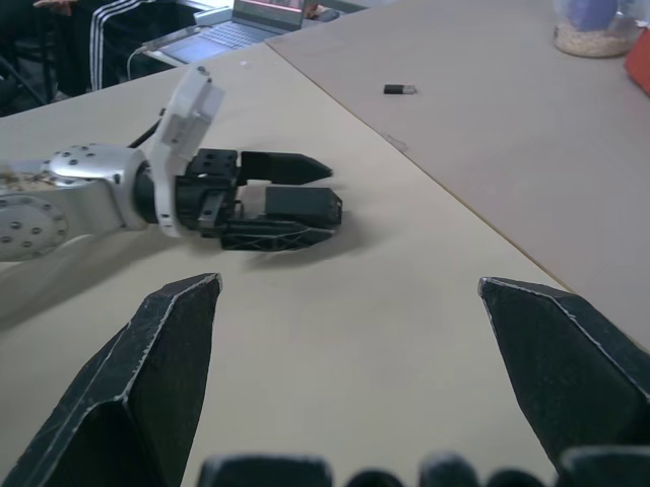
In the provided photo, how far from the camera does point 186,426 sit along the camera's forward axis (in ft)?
0.242

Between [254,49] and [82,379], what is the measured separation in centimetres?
59.7

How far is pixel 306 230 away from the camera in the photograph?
0.276 meters

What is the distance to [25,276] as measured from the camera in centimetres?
29.7

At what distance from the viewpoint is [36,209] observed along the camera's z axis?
25.7cm

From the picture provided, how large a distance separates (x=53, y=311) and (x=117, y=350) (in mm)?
256

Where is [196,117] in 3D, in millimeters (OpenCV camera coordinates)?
(-78, -79, 253)

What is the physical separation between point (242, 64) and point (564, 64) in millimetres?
390

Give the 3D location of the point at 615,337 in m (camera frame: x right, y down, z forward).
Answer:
(0.048, 0.015, 0.065)

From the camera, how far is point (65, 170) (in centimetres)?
26.8

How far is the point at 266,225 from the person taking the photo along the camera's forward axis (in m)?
0.272

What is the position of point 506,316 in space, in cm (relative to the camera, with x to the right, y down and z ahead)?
(4.1, 1.6, 8.9)

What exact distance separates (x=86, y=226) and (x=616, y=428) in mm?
304

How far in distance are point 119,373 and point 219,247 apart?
0.810ft

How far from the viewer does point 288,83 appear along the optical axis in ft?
1.581

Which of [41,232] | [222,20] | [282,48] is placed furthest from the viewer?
[222,20]

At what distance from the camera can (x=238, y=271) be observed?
0.927 feet

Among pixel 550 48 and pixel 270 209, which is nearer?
pixel 270 209

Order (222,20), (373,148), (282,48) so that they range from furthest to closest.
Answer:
(222,20) → (282,48) → (373,148)

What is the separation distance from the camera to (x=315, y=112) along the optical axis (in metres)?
0.428

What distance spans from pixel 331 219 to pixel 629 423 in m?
0.228

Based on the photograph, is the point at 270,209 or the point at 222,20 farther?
the point at 222,20

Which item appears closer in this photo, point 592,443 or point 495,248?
point 592,443
